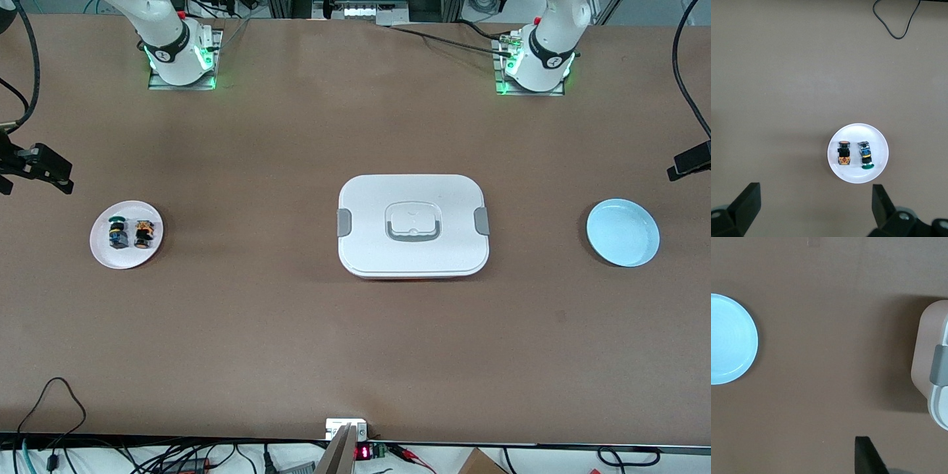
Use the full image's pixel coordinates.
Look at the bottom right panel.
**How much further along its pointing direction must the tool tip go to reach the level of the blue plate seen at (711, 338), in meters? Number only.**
0.407

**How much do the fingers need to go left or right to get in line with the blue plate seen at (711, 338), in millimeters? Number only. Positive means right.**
-153

